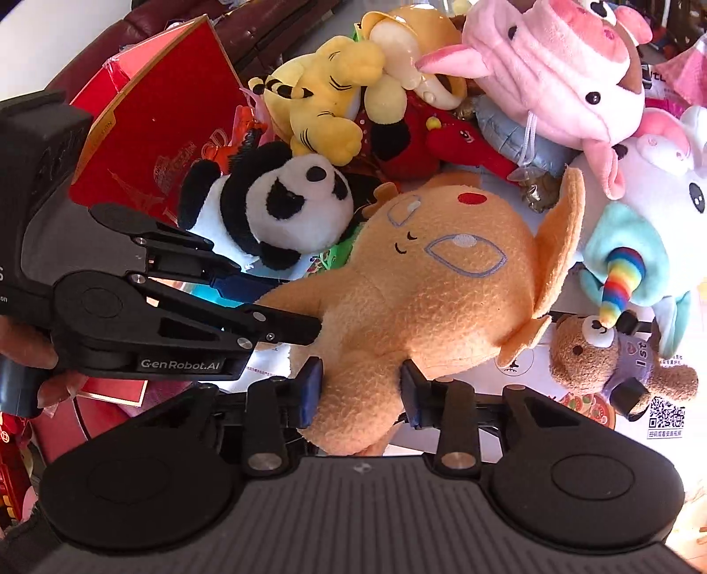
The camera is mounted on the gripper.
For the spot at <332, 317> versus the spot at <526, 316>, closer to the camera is the spot at <526, 316>.
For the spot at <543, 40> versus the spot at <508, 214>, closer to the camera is the spot at <543, 40>.
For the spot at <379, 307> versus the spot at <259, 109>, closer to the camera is the spot at <379, 307>.
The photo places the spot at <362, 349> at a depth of 0.150 m.
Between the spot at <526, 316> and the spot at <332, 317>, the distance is 0.098 m.
